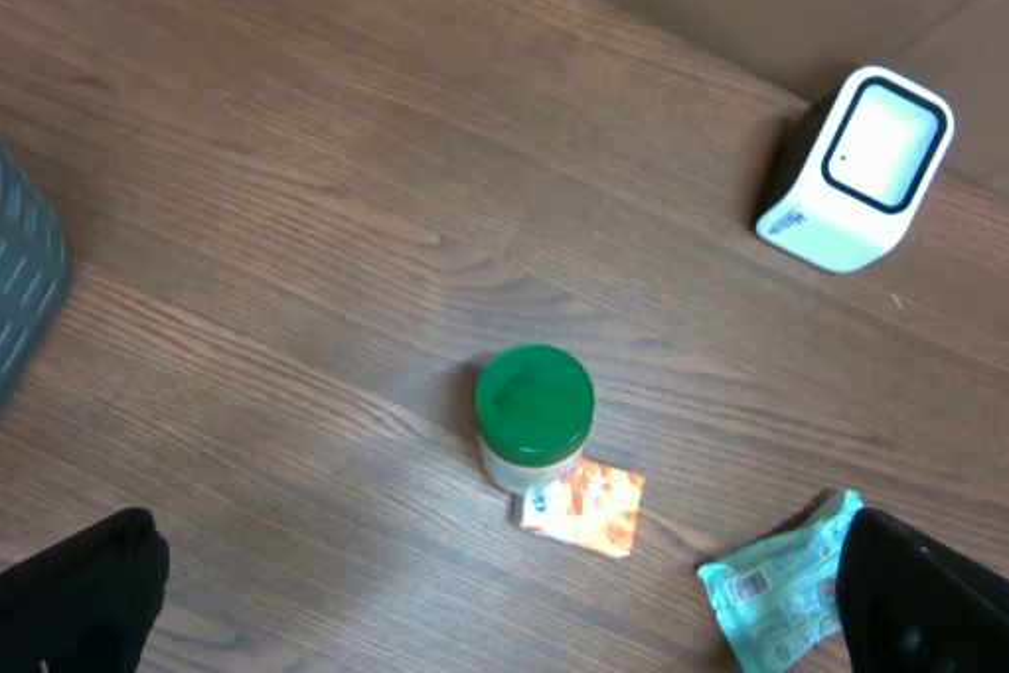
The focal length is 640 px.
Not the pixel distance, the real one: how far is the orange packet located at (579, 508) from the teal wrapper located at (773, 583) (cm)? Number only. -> 15.5
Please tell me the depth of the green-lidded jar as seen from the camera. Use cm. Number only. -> 35.5
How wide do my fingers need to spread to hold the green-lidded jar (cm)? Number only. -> 6.1
